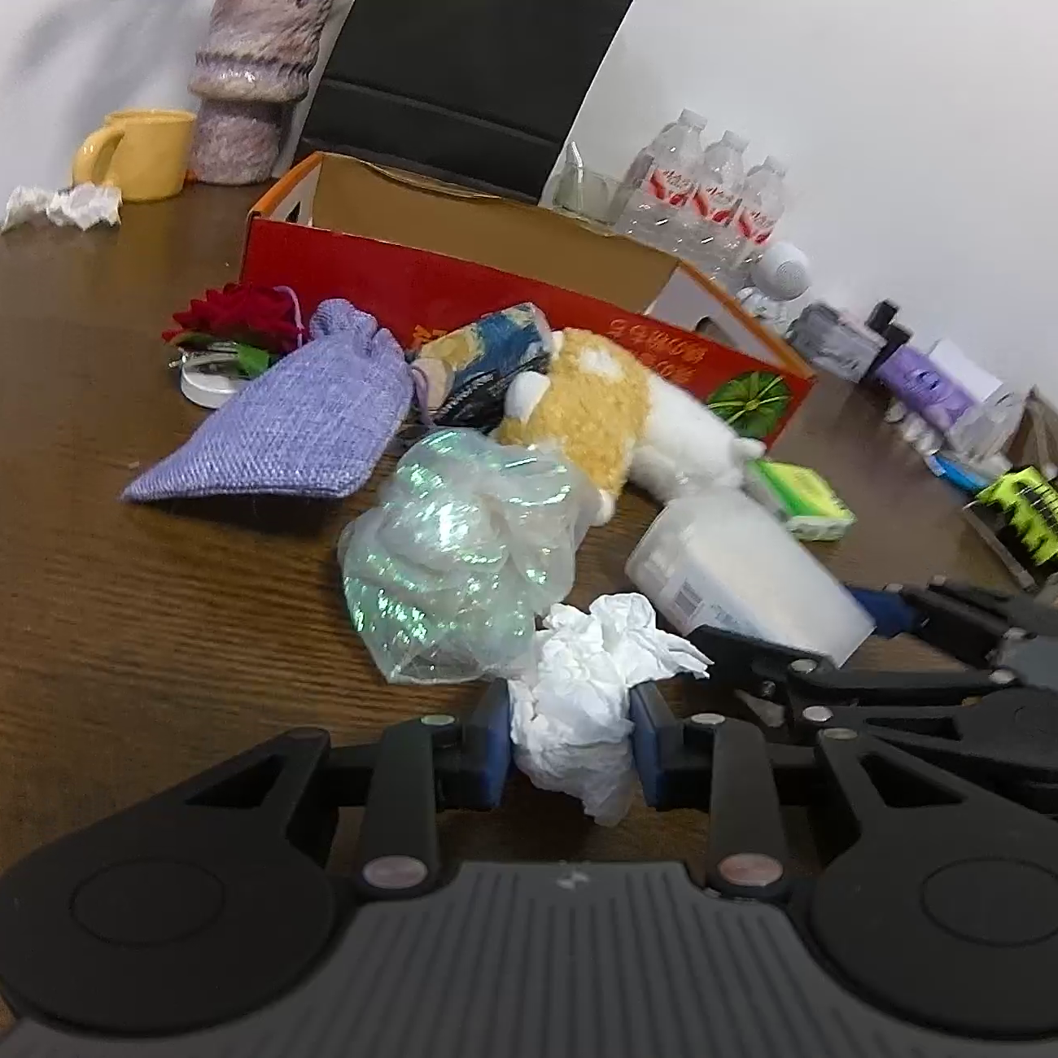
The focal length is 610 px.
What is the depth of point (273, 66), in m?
0.388
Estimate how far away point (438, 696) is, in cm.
17.1
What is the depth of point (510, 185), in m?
0.532
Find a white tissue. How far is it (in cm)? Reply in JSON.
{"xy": [570, 725], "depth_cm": 14.0}
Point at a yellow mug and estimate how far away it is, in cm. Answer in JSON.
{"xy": [137, 152], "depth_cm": 33.3}
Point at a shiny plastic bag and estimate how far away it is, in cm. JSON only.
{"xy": [466, 545], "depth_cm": 15.2}
